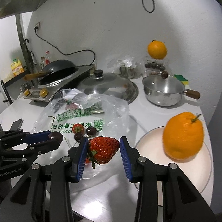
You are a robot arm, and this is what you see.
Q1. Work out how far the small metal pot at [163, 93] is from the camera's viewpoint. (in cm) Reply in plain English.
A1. The small metal pot at [163, 93] is at a depth of 29.8 cm.

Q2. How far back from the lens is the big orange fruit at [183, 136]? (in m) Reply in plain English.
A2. The depth of the big orange fruit at [183, 136] is 0.142 m.

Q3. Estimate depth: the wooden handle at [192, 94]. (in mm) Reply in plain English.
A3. The z-distance from the camera to the wooden handle at [192, 94] is 289 mm.

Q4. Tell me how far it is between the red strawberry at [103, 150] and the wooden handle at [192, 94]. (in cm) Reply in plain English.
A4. The estimated distance from the wooden handle at [192, 94] to the red strawberry at [103, 150] is 36.6 cm.

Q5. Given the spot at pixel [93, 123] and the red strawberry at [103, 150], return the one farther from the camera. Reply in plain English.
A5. Seen from the camera, of the spot at pixel [93, 123] and the red strawberry at [103, 150] the further one is the spot at pixel [93, 123].

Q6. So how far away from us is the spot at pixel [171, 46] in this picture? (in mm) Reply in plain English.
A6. The distance from the camera to the spot at pixel [171, 46] is 438 mm.

